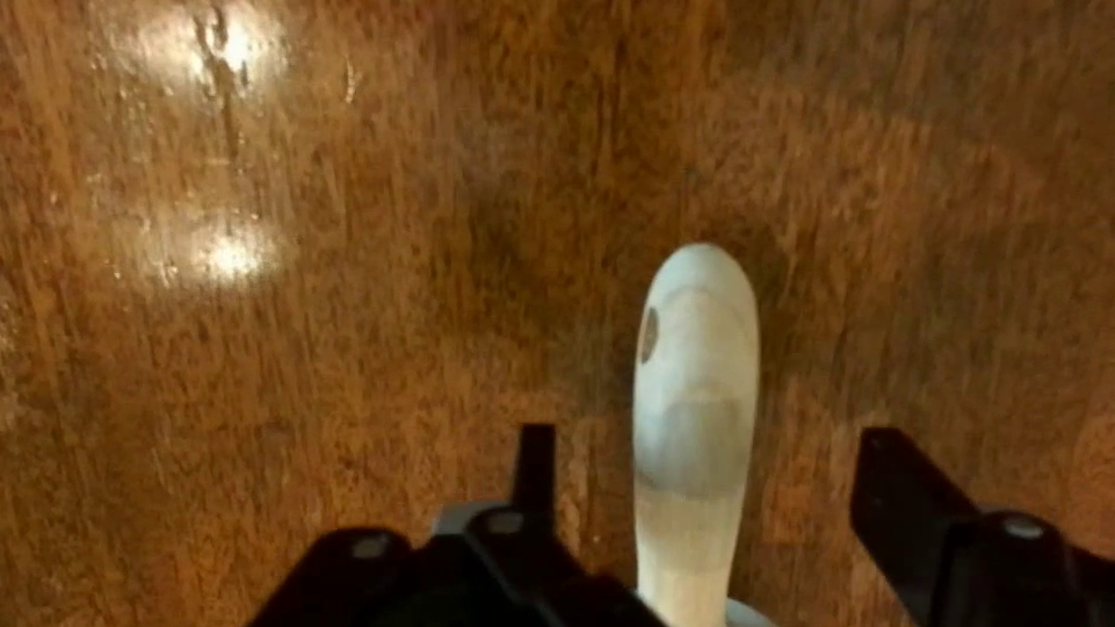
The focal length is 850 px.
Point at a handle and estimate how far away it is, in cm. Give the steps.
Position in the image: (699, 324)
Edges: (634, 446), (748, 454)
Size in the image = √((748 - 634)² + (454 - 446)²) = 114 px
True size ≈ 2.1 cm
Depth = focal length · true size / size in the image = 850 · 2.1 / 114 = 15.7 cm
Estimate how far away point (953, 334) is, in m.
0.189
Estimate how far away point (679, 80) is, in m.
0.167
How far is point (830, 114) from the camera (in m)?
0.170
